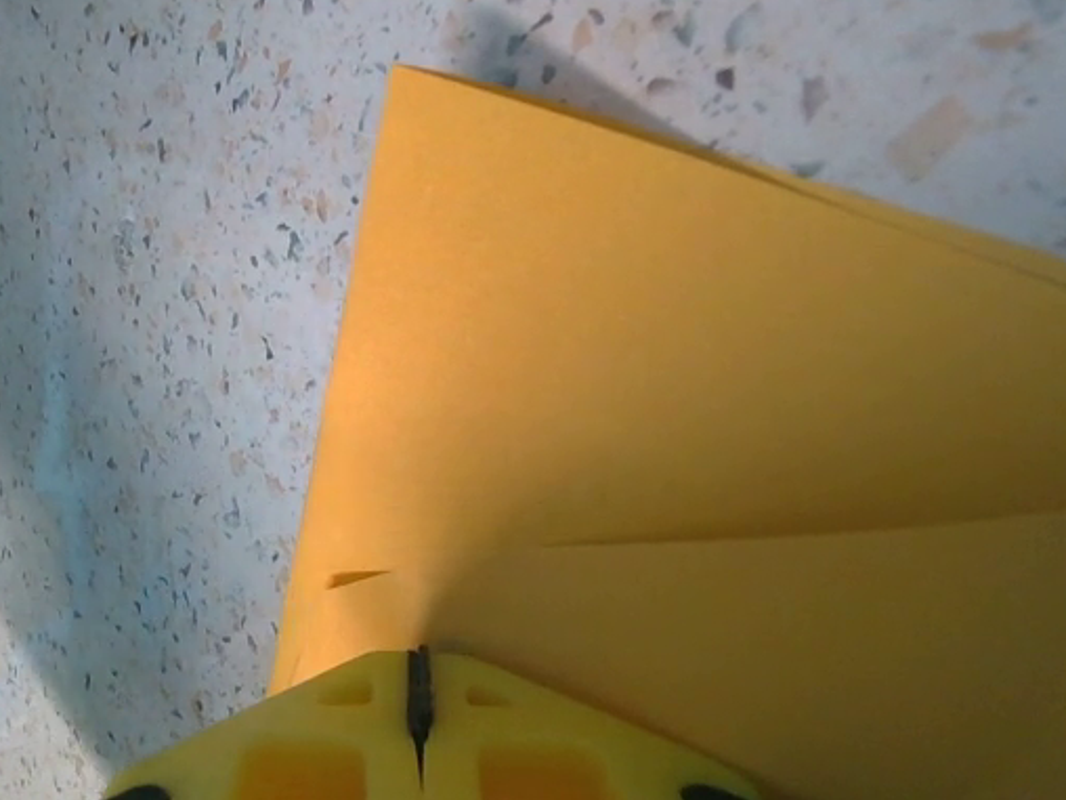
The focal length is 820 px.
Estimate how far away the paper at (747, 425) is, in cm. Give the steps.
Actual span ≈ 4.7 cm
Opposite edges: (660, 726), (817, 188)
Span in the image = √((817 - 660)² + (726 - 188)²) = 560 px
Depth = focal length · actual span / span in the image = 820 · 4.7 / 560 = 6.9 cm
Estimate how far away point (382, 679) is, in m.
0.082
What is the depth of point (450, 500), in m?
0.087
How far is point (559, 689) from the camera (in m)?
0.079
